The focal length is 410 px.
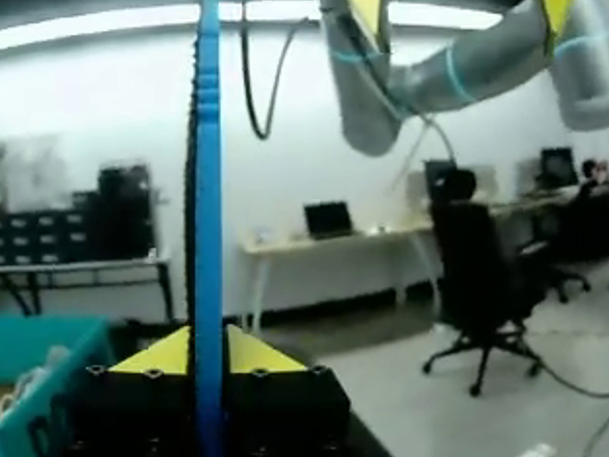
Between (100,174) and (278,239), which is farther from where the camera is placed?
(278,239)

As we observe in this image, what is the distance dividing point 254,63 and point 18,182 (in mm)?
2113

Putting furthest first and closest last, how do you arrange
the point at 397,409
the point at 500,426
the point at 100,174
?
the point at 100,174, the point at 397,409, the point at 500,426

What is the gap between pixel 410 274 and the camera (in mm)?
3697

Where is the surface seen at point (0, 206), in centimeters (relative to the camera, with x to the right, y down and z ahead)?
(-223.0, -10.6, 246.2)

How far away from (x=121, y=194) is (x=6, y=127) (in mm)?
1340

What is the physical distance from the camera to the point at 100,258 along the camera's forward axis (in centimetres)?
257.2

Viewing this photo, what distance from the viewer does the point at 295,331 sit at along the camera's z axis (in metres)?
3.172

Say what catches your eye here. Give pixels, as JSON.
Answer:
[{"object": "insole", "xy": [207, 184]}]

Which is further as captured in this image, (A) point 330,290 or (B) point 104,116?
(A) point 330,290

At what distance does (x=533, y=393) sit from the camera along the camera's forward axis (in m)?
1.708

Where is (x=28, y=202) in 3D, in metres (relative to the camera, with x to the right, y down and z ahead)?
(-1.950, -0.142, 2.463)

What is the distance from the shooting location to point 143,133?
2964 millimetres

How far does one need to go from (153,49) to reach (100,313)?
2.211 metres

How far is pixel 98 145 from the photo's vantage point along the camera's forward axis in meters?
2.875

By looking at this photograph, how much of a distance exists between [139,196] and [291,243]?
1.082 metres

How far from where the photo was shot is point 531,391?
1739 mm

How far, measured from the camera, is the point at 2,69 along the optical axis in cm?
265.3
